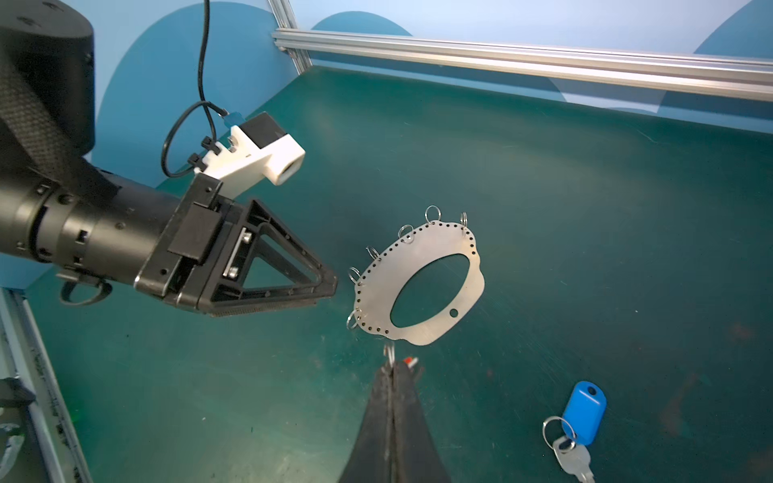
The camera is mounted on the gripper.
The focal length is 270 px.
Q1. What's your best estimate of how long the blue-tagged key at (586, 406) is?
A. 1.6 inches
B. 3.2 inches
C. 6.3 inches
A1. A

